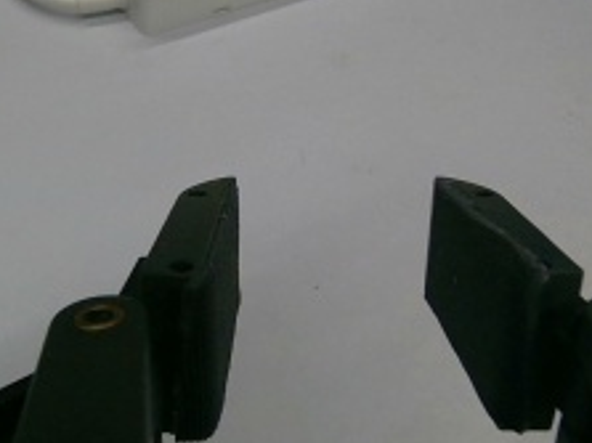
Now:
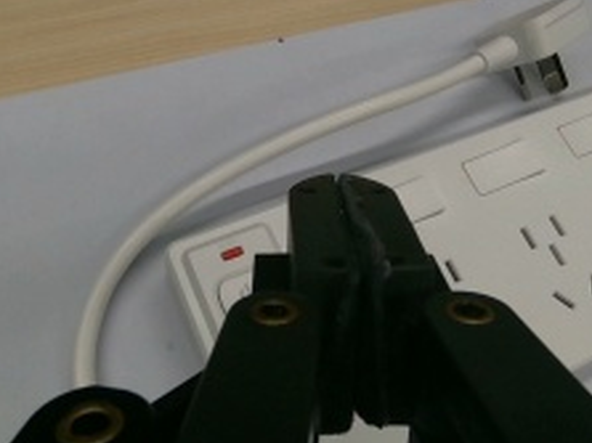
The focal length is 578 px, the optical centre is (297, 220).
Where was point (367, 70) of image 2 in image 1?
out of view
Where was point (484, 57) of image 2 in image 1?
out of view
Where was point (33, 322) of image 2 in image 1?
out of view
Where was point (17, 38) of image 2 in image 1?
out of view
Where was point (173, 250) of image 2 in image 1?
out of view
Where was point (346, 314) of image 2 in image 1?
on the gripper
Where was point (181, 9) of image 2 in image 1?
out of view
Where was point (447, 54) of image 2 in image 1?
out of view
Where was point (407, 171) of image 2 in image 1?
out of view
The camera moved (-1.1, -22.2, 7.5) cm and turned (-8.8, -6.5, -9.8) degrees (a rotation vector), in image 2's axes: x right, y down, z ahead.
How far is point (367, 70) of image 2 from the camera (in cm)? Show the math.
Match in image 1: out of view, so can't triangulate
Depth ≈ 24.6 cm
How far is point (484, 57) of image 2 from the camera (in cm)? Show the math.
Match in image 1: out of view, so can't triangulate
Depth ≈ 22.3 cm
